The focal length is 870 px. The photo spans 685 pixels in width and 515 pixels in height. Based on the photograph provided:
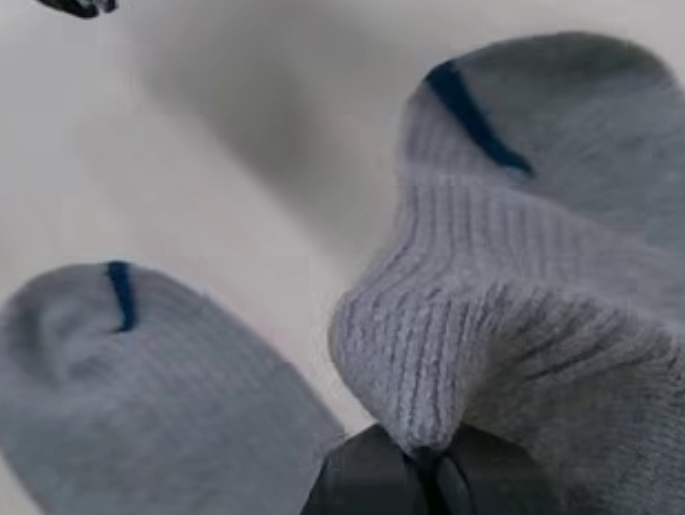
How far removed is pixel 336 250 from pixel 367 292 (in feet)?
0.46

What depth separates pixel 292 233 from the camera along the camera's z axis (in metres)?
0.25

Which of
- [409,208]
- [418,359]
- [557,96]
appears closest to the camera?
[418,359]

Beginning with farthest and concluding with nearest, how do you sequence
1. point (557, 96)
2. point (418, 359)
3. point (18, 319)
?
point (18, 319) → point (557, 96) → point (418, 359)

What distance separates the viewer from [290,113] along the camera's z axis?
28.0 centimetres

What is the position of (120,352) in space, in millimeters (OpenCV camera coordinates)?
(-62, 27, 240)

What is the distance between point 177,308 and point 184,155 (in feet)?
0.22

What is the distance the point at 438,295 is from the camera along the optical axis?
0.306 feet

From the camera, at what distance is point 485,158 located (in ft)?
0.63

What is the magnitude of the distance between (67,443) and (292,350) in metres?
0.07

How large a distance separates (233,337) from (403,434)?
150 mm

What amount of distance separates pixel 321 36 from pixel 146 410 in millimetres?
141

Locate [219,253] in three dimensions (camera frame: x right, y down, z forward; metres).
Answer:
(-0.036, -0.001, 0.255)

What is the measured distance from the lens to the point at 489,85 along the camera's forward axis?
0.20 metres

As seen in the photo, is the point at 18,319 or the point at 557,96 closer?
the point at 557,96

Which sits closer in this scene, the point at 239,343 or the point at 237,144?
the point at 239,343

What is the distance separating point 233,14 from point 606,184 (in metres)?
0.18

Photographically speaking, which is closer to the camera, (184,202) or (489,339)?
(489,339)

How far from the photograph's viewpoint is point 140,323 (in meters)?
0.24

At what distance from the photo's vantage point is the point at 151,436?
217mm

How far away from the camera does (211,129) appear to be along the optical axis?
292 millimetres

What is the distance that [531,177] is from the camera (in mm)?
192

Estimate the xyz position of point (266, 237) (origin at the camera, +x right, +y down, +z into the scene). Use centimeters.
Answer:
(-2.2, -0.5, 25.1)
